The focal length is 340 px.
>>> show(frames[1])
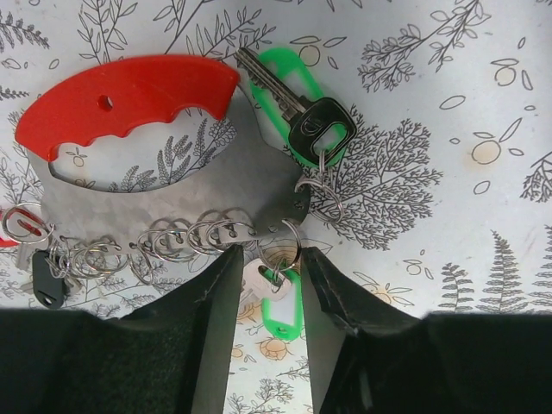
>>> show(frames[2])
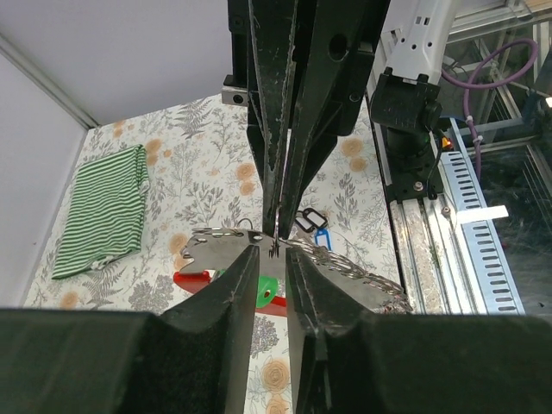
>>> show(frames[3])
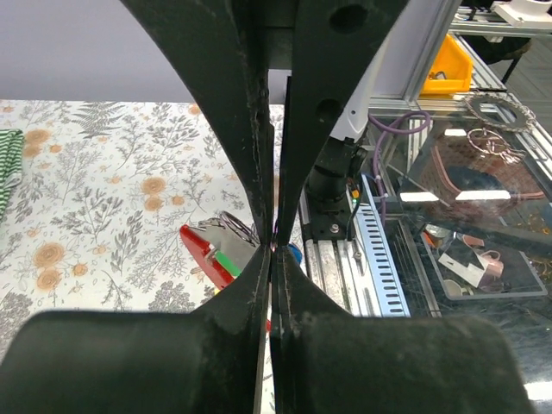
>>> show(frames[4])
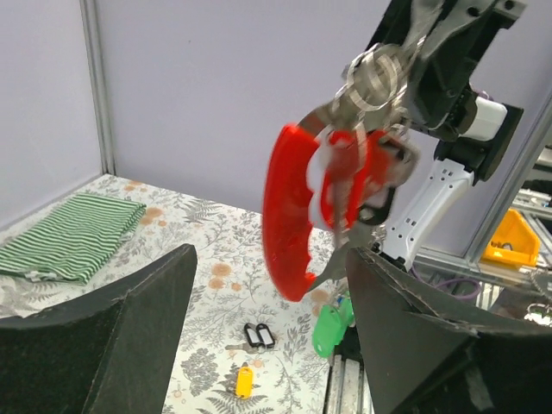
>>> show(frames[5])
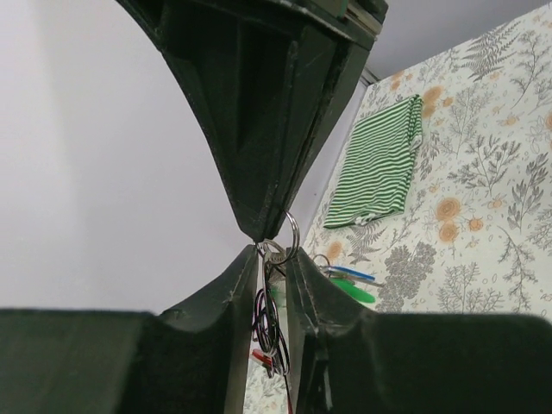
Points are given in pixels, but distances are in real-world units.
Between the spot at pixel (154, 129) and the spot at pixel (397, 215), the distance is 480 mm.
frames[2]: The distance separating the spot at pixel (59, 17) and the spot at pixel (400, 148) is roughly 724 mm.
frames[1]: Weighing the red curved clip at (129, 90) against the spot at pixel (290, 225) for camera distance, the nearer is the red curved clip at (129, 90).
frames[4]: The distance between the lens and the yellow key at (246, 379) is 479 mm.
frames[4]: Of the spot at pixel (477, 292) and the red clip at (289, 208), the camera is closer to the red clip at (289, 208).
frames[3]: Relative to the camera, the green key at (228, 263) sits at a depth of 158 mm.
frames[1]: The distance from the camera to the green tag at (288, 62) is 120 mm.
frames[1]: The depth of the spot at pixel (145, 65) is 127 mm.
